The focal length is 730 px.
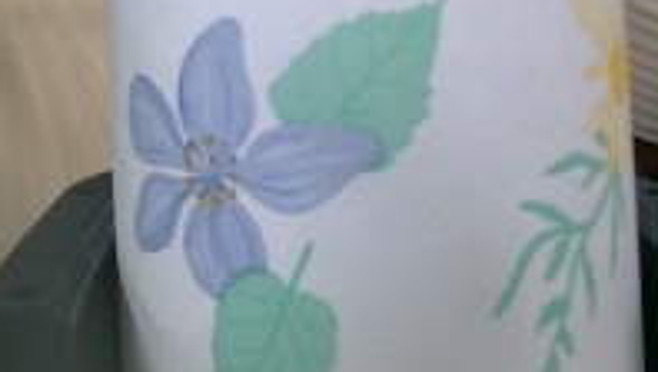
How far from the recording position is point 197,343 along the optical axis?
5.7 cm

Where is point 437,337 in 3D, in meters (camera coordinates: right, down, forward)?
(0.008, 0.011, 0.054)

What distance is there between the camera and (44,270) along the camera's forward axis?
0.064 meters

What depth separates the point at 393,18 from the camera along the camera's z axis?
50 mm

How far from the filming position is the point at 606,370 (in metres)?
0.062

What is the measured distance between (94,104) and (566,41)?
0.793 feet

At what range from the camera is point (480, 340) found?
2.14 inches

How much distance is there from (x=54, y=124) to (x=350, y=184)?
24.0cm

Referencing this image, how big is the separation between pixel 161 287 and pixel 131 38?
2.0cm

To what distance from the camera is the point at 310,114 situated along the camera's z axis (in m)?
0.051

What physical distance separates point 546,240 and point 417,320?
0.012 meters

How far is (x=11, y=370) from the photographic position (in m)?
0.059

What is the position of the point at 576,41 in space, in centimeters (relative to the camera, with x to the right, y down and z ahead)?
(1.9, -1.1, 5.5)

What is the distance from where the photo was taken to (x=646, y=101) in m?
0.198

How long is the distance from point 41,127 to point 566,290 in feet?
0.809

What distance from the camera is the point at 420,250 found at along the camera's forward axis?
5.2 cm

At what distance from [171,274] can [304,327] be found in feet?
0.039

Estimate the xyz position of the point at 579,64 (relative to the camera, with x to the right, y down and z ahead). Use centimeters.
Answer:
(1.9, -0.9, 5.5)
